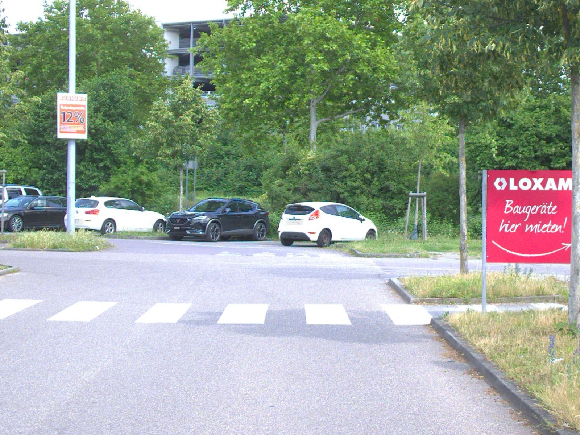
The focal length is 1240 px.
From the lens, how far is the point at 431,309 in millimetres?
15967

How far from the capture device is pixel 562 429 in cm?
762

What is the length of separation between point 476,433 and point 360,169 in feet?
136

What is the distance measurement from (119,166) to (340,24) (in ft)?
39.3

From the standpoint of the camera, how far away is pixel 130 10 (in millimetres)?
68463

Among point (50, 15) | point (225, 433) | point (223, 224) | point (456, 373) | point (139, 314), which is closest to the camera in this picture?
point (225, 433)

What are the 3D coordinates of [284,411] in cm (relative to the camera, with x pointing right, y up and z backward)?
(-4, -134, -864)

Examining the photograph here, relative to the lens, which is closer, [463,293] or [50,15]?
[463,293]

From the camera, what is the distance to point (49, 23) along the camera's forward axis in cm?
6556

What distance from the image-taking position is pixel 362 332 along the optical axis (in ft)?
44.2

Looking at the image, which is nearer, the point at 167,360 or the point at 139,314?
the point at 167,360

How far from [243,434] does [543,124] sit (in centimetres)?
3703

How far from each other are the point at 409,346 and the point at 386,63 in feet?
146

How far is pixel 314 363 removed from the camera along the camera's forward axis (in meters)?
11.0

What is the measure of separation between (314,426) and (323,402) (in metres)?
0.84

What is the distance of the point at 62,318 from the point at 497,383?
622 centimetres

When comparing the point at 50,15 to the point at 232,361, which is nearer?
the point at 232,361

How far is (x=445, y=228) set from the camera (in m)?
41.8

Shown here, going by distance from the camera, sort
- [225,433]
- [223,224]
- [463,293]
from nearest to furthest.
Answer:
[225,433] < [463,293] < [223,224]

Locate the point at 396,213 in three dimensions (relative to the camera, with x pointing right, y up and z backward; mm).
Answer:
(4168, 152, -48677)

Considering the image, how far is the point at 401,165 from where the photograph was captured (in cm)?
4855

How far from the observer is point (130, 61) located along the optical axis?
67.9 meters

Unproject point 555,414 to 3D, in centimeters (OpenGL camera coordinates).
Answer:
(171, -126, -798)
